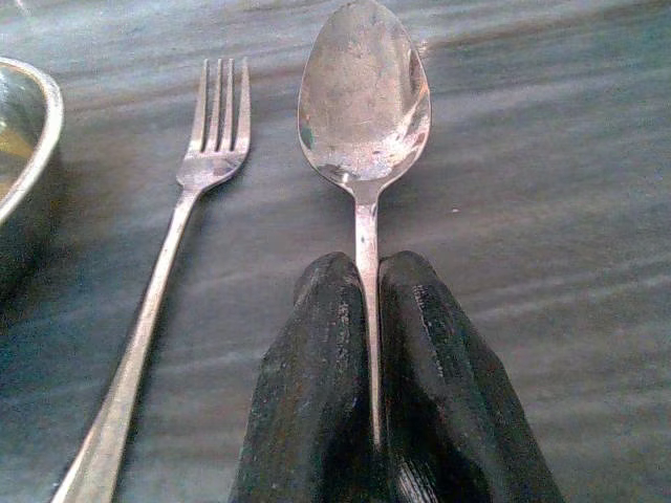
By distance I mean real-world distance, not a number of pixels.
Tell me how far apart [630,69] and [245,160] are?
134mm

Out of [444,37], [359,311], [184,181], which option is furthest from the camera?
[444,37]

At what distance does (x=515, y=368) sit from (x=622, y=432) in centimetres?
2.1

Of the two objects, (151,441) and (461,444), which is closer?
(461,444)

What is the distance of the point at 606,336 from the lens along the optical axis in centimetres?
9.0

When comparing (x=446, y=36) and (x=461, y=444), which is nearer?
(x=461, y=444)

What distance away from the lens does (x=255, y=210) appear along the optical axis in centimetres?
12.5

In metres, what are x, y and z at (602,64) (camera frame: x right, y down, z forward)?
(0.093, -0.063, 0.148)

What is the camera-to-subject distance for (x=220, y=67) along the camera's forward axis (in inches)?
6.95

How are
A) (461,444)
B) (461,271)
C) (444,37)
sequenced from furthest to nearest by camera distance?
1. (444,37)
2. (461,271)
3. (461,444)

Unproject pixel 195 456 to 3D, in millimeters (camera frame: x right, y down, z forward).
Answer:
(-28, 43, 85)

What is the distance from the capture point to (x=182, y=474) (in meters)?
0.08

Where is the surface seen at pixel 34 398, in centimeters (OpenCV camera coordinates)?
(-7.0, 3.6, 9.8)

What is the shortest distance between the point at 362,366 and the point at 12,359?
0.09 metres

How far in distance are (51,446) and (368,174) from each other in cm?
9.8

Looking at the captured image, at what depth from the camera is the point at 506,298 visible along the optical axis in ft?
0.32

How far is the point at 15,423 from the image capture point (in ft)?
0.31

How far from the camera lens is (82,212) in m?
0.13

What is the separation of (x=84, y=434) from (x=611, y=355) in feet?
0.37

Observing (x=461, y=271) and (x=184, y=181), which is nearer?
(x=461, y=271)

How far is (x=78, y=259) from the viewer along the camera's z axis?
12.1cm

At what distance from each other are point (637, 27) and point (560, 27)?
0.086 feet

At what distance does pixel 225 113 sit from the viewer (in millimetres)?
154
